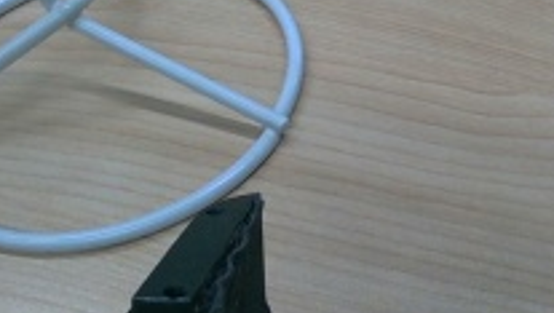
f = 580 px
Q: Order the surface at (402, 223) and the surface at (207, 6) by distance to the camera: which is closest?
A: the surface at (402, 223)
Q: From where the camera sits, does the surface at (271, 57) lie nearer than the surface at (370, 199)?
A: no
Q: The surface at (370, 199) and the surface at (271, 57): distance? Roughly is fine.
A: about 0.07 metres
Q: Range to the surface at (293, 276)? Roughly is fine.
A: about 0.16 metres
